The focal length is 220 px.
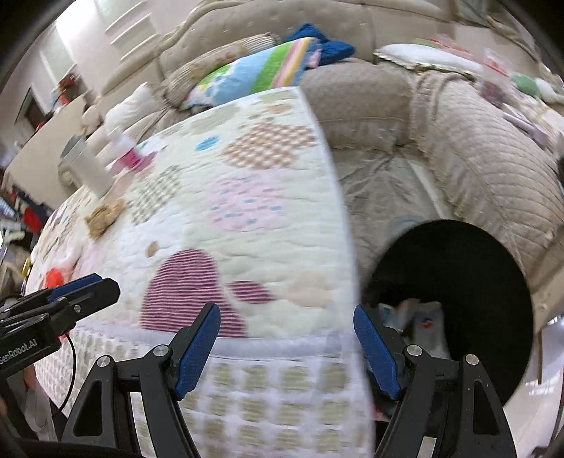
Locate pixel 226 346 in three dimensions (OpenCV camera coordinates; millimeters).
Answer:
(-42, 71, 146)

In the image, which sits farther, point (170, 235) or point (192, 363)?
point (170, 235)

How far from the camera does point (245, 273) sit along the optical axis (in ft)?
0.571

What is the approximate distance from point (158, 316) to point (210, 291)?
0.061 metres

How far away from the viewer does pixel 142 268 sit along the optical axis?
209 mm

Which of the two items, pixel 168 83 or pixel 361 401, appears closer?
pixel 361 401

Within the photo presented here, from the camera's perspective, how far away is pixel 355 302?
5.94 inches

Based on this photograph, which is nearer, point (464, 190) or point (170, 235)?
point (170, 235)

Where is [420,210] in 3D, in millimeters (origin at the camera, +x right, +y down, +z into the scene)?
(534, -158, 718)

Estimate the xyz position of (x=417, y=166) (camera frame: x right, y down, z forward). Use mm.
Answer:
(628, -398, 830)

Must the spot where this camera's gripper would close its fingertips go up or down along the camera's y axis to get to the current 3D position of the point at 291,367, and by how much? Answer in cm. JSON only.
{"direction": "down", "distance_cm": 4.0}

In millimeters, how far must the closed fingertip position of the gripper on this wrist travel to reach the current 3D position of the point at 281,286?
33

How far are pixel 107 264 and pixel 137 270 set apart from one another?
8.6 cm

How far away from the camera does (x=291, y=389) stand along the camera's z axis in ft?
0.394

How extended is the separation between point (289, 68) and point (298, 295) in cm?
96.6

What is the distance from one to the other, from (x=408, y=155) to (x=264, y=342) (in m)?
1.100

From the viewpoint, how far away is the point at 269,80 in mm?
709

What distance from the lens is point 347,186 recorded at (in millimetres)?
853

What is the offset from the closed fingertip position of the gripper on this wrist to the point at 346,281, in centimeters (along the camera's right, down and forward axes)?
(4.6, -1.3, 2.8)

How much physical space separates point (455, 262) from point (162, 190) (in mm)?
396

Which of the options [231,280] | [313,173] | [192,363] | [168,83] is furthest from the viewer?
[168,83]

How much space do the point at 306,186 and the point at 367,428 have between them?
0.215 meters

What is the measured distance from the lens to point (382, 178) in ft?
2.749

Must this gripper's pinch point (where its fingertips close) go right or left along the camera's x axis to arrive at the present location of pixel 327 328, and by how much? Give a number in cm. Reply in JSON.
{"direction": "right", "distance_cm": 2.8}

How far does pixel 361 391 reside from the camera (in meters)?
0.115

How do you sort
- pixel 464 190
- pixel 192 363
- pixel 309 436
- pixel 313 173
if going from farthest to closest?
pixel 464 190
pixel 313 173
pixel 309 436
pixel 192 363

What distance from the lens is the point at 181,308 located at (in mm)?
171
